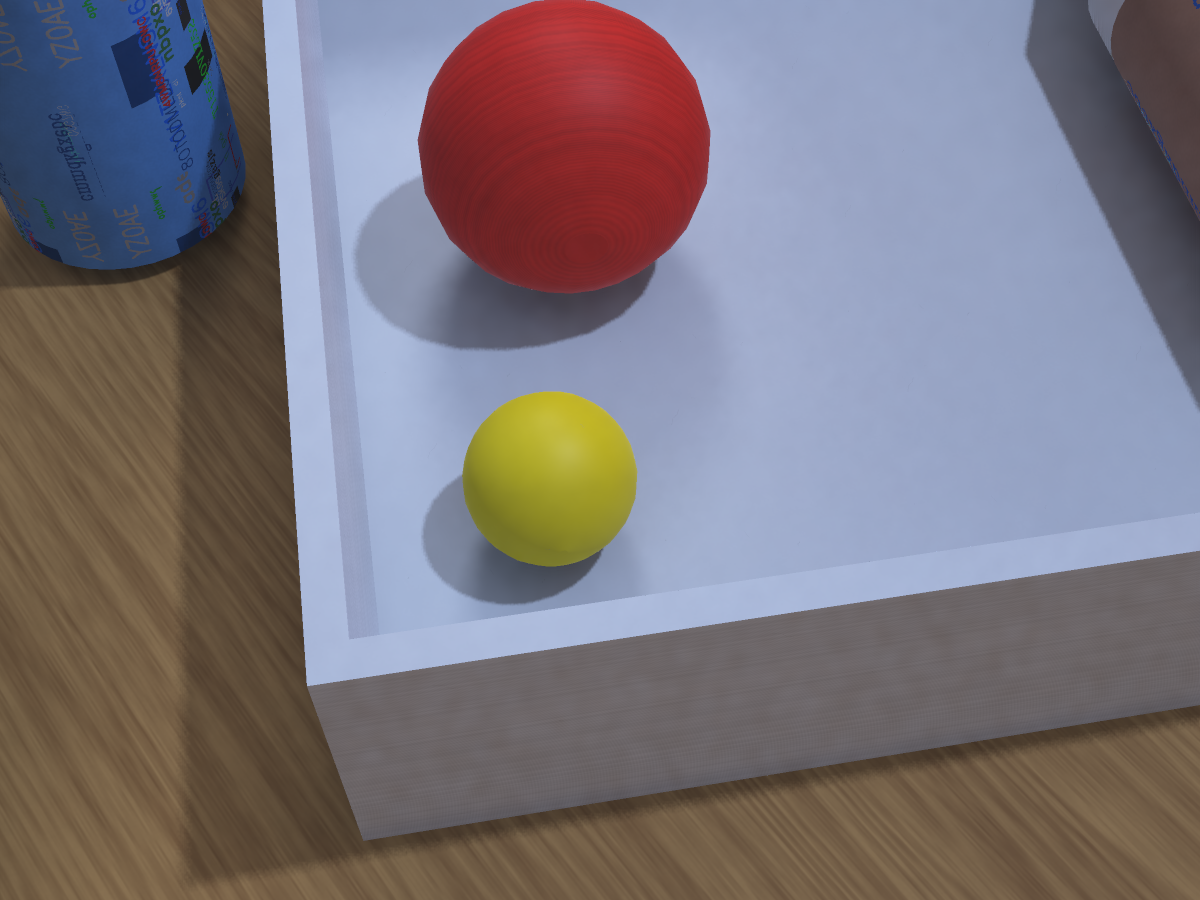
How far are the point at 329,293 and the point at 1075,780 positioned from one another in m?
0.20

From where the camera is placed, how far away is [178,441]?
37.4 cm

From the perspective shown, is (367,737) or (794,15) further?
(794,15)

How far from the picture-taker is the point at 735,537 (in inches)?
13.99

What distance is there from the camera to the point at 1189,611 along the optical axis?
0.956 ft

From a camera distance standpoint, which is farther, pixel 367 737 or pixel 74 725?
pixel 74 725

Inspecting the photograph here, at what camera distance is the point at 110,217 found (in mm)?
383

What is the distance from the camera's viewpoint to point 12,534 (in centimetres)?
35.9

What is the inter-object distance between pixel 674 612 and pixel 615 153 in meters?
0.13

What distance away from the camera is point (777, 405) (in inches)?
14.86

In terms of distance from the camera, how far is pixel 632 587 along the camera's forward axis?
0.35 meters

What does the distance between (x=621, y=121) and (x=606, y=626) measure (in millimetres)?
135

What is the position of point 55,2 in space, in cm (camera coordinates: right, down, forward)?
(-12.0, -9.8, 32.9)

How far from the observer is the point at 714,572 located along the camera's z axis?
0.35 m

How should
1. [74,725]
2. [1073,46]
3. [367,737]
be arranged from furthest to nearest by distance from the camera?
[1073,46], [74,725], [367,737]

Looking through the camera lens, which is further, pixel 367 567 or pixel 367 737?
pixel 367 567

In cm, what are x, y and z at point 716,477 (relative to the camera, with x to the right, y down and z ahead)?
(2.8, 0.7, 36.5)

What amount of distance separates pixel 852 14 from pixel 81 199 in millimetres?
237

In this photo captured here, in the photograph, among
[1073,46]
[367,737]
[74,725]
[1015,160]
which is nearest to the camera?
[367,737]

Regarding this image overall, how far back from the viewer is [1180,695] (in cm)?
32.7

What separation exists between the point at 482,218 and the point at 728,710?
134 mm

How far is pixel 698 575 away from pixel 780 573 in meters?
0.02

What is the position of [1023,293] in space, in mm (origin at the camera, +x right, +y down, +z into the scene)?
(113, -42, 398)
